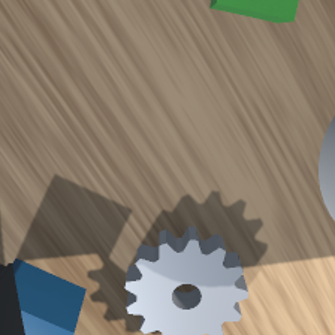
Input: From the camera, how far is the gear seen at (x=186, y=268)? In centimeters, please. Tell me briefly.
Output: Relative to the camera, the gear seen at (x=186, y=268) sits at a depth of 19.3 centimeters.
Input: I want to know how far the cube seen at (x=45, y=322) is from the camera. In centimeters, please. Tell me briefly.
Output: The camera is separated from the cube seen at (x=45, y=322) by 17.6 centimeters.
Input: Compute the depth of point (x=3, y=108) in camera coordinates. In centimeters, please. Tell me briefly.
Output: Along the camera's viewing axis, point (x=3, y=108) is 19.0 centimeters out.
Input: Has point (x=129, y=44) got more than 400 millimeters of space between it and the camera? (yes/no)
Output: no
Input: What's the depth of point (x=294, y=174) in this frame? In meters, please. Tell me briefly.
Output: The distance from the camera to point (x=294, y=174) is 0.197 meters.
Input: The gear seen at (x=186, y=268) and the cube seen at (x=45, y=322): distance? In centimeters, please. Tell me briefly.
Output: Straight-line distance, the gear seen at (x=186, y=268) to the cube seen at (x=45, y=322): 6.0 centimeters.
